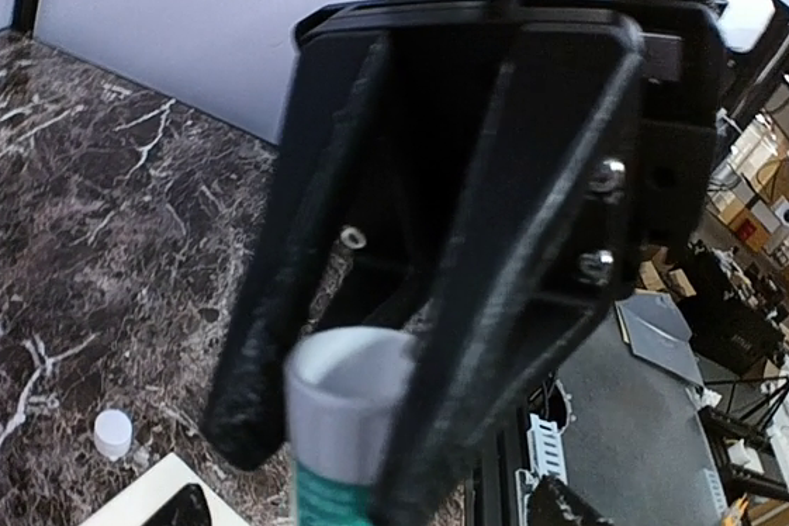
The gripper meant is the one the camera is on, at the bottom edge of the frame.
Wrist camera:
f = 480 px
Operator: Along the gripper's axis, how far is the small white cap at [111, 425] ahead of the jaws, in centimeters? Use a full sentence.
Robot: The gripper's remaining advance to be level with the small white cap at [111, 425] is 12.2 cm.
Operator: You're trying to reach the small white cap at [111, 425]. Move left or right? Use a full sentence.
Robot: To line up with the small white cap at [111, 425], the gripper must shift left.
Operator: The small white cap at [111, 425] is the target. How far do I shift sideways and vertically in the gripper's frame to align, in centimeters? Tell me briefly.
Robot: Move 15.2 cm left and 10.8 cm down.
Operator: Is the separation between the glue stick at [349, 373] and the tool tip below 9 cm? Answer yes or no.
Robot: yes
